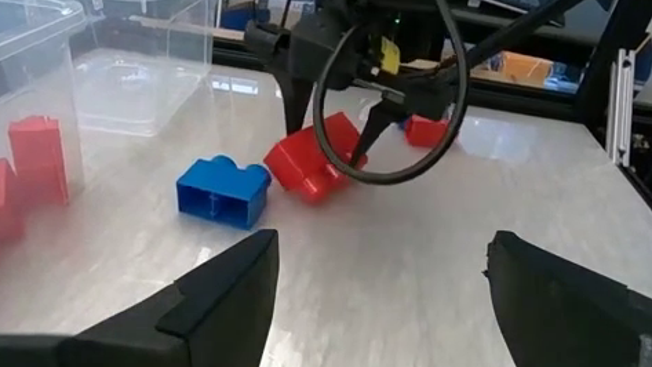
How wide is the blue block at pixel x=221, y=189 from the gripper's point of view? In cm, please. 6.9cm
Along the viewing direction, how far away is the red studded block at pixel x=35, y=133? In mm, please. 306mm
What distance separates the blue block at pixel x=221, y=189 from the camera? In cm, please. 34.6cm
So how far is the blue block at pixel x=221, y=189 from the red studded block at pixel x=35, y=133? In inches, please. 5.2in
